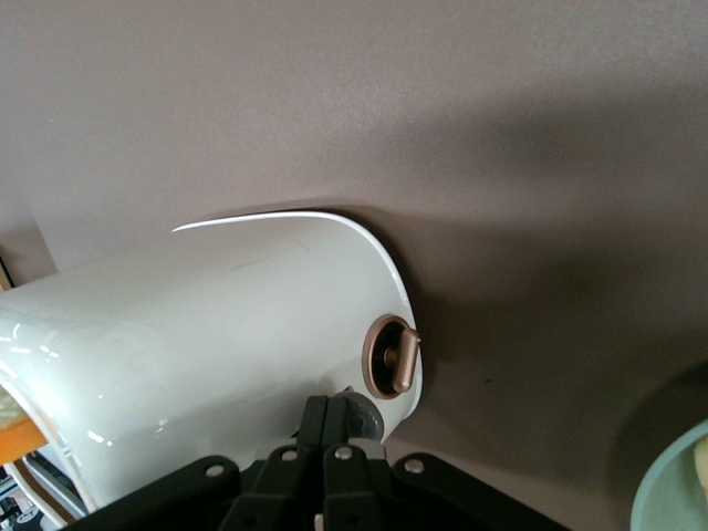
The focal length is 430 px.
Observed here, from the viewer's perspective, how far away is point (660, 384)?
174 millimetres

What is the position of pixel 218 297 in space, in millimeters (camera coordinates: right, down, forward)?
(-53, 12, 162)

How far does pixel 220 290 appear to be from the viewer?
0.17 meters

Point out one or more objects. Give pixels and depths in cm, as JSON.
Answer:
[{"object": "copper-coloured dial", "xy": [394, 355], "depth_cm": 19.8}, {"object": "small grey toaster button", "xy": [363, 422], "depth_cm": 15.8}]

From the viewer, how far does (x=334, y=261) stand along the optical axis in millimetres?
198

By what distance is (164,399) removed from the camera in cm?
13.3

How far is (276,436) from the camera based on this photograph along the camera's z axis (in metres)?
0.15

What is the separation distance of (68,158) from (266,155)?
30.1 centimetres

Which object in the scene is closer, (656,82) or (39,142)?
(656,82)

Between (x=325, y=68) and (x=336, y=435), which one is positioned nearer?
(x=336, y=435)

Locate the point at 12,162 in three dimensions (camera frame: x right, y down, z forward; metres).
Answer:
(-0.437, -0.132, 0.534)

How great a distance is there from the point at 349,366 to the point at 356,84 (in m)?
0.14

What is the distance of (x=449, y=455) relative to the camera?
0.26 metres

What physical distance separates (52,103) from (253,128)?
0.29 m

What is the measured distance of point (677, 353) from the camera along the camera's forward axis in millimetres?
166

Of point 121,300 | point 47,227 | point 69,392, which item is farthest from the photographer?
point 47,227

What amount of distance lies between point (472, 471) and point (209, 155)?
0.27 meters

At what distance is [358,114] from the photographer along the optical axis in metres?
0.21
